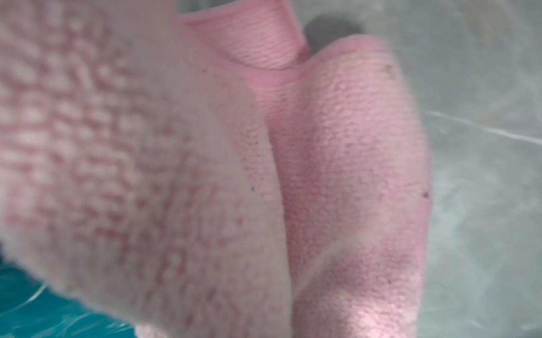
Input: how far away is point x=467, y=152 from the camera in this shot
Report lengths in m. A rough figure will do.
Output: roughly 0.12 metres
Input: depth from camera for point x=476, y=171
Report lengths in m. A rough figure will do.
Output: roughly 0.12 metres
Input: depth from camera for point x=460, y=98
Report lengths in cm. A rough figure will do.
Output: roughly 11 centimetres
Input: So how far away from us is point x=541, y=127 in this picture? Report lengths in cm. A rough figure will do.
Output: roughly 11 centimetres
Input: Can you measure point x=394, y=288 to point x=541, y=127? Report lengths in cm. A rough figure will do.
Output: roughly 8 centimetres
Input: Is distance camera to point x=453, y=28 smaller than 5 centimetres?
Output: no
